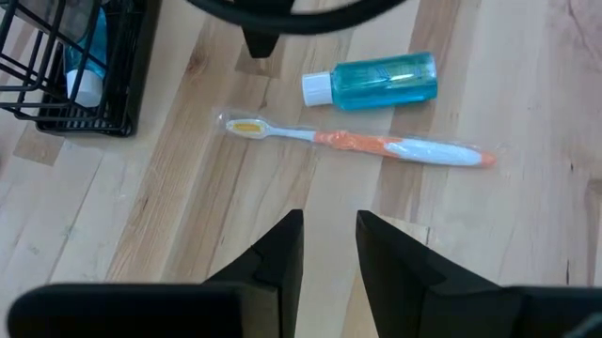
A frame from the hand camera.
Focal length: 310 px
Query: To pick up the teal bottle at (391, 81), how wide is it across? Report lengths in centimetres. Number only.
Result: 3.2
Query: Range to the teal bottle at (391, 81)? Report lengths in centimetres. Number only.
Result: 20.5
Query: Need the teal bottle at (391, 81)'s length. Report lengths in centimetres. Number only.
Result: 9.0
